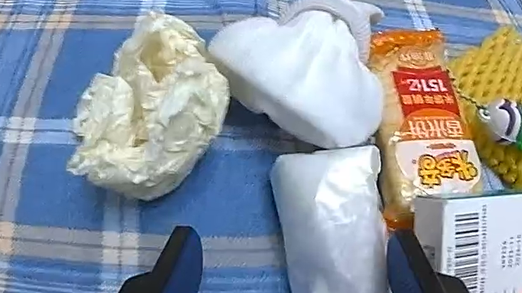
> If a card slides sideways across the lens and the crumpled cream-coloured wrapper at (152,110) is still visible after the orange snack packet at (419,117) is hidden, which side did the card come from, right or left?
right
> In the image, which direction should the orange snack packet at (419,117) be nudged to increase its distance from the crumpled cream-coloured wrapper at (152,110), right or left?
right
